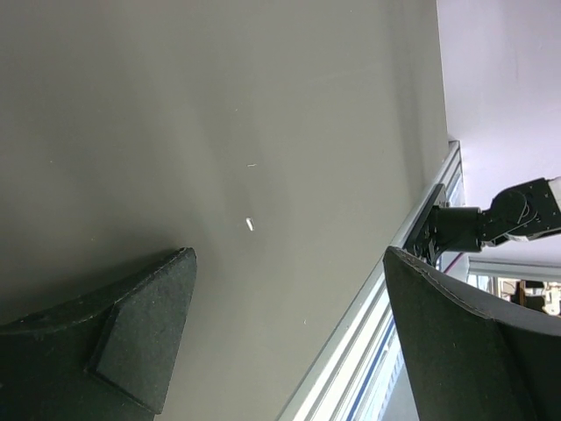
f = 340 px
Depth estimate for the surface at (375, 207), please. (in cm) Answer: 34.0 cm.
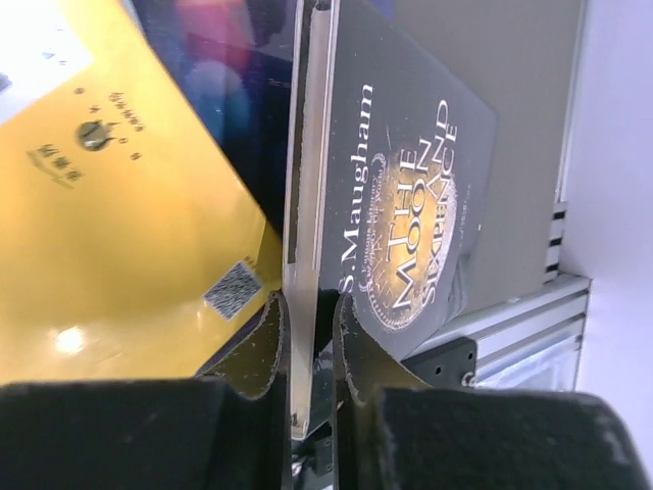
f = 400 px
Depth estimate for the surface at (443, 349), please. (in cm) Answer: 33.0 cm.
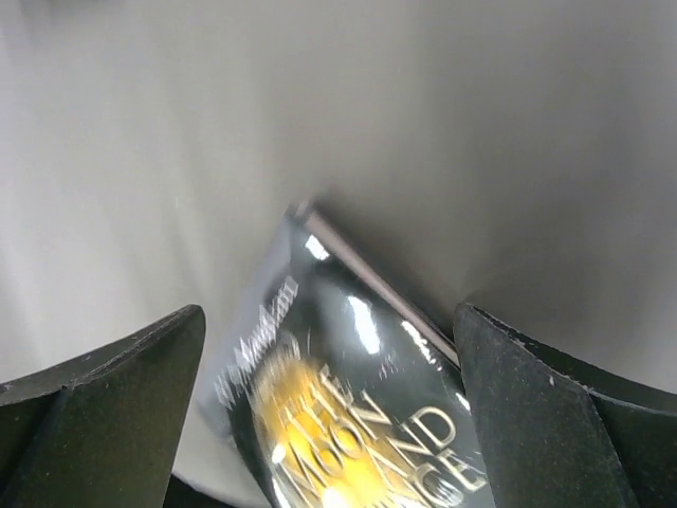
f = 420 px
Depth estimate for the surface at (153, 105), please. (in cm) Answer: 21.9 cm.
